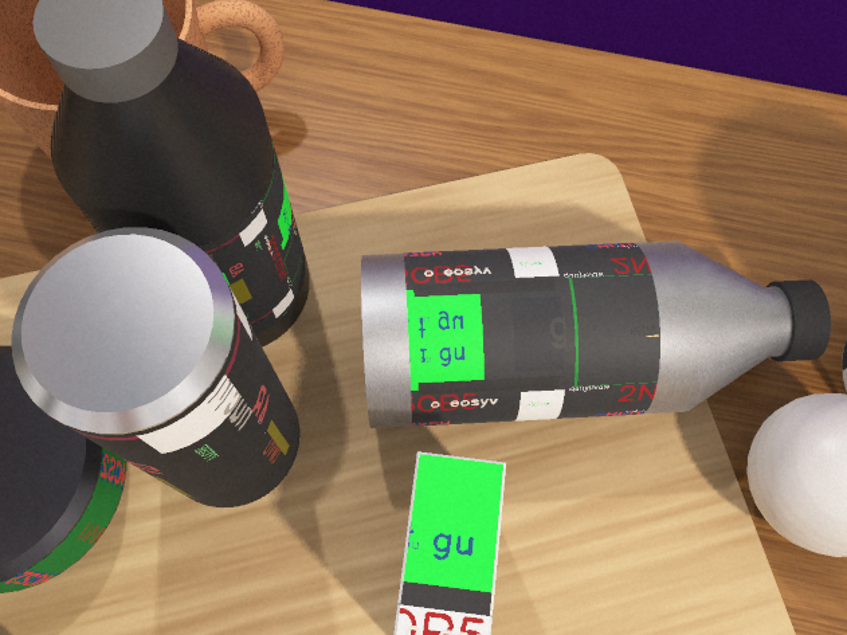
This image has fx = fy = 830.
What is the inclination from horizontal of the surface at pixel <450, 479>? 0°
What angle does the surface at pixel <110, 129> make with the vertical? 29°
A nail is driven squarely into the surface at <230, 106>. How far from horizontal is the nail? 29°
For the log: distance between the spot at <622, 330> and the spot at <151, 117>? 0.159 meters
